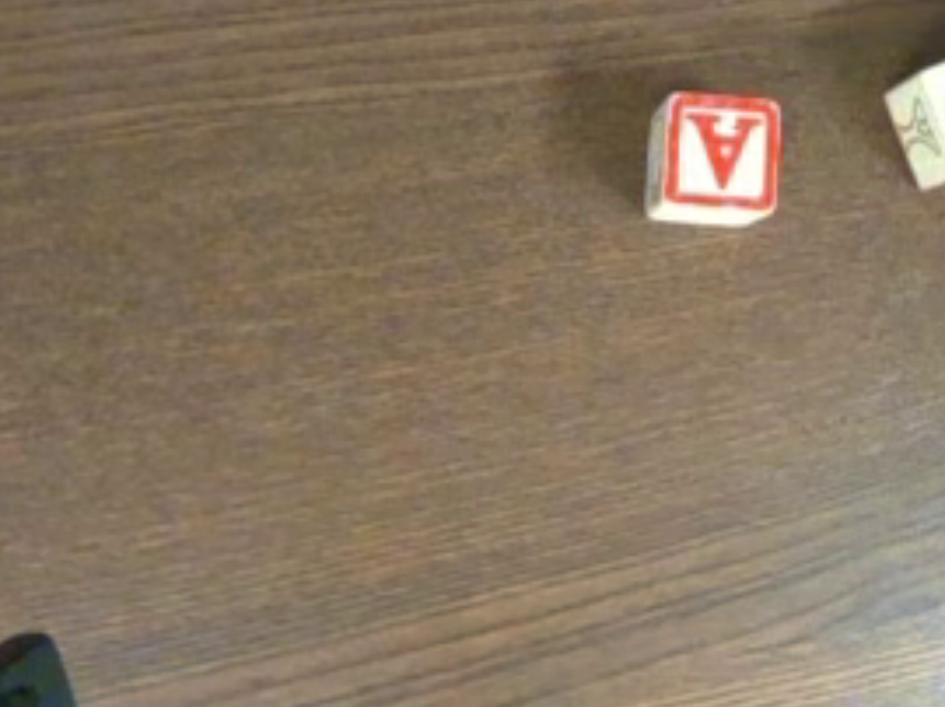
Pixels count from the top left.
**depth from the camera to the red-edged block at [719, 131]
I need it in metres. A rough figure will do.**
0.29 m

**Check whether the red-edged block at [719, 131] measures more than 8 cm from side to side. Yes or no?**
no

